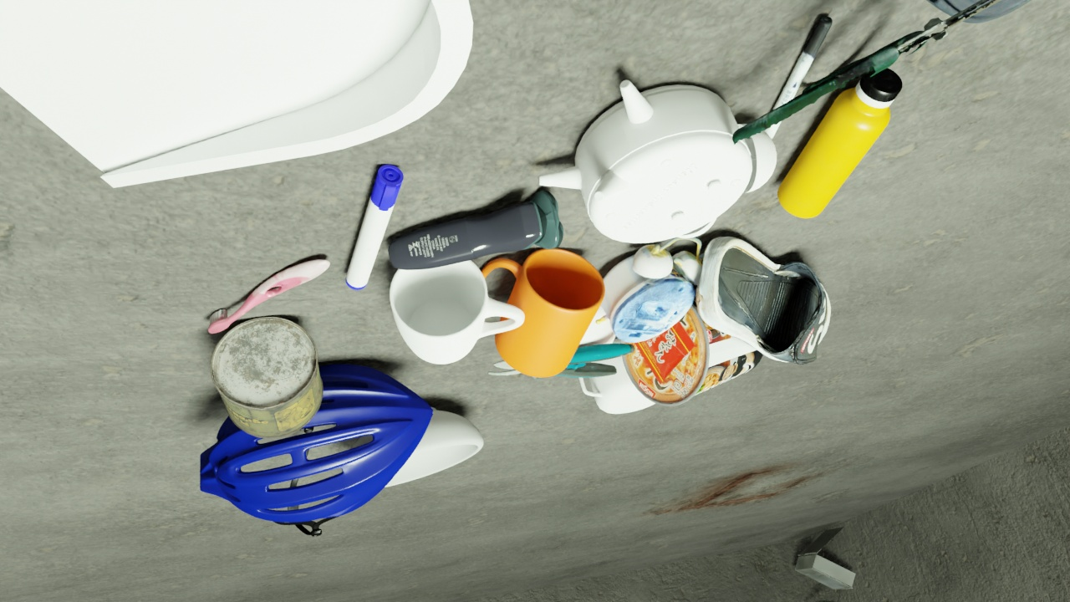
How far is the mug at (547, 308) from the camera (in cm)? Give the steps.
Edges: (542, 249), (542, 377)
Physical span parallel to the image plane ≈ 11.8 cm
Span in pixels = 377 − 249 = 128 px
Focal length ≈ 770 px
Distance from the camera = focal length × physical span / span in pixels = 770 × 11.8 / 128 = 71.0 cm
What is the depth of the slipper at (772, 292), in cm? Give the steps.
Edges: (700, 277), (829, 327)
Physical span parallel to the image plane ≈ 14.3 cm
Span in pixels = √((829 − 700)² + (327 − 277)²) = 138 px
Distance from the camera = focal length × physical span / span in pixels = 770 × 14.3 / 138 = 79.8 cm
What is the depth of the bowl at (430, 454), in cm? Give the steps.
Edges: (437, 409), (387, 487)
Physical span parallel to the image plane ≈ 11.4 cm
Span in pixels = √((437 − 387)² + (487 − 409)²) = 93 px
Distance from the camera = focal length × physical span / span in pixels = 770 × 11.4 / 93 = 94.4 cm
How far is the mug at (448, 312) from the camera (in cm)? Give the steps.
Edges: (391, 312), (523, 313)
Physical span parallel to the image plane ≈ 11.6 cm
Span in pixels = √((523 − 391)² + (313 − 312)²) = 132 px
Distance from the camera = focal length × physical span / span in pixels = 770 × 11.6 / 132 = 67.7 cm
